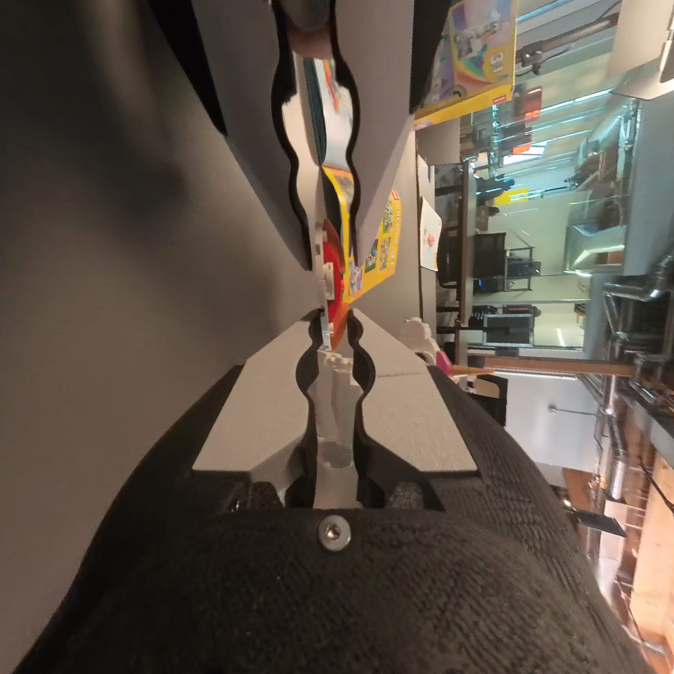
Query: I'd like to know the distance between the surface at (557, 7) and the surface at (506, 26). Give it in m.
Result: 5.371 metres
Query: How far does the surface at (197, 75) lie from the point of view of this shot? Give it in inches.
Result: 3.8 inches
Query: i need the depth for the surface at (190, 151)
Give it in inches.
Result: 5.4 inches
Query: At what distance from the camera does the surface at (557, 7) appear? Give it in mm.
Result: 3432 millimetres
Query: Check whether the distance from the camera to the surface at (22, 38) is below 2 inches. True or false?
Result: False
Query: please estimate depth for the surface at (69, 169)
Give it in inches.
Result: 3.9 inches
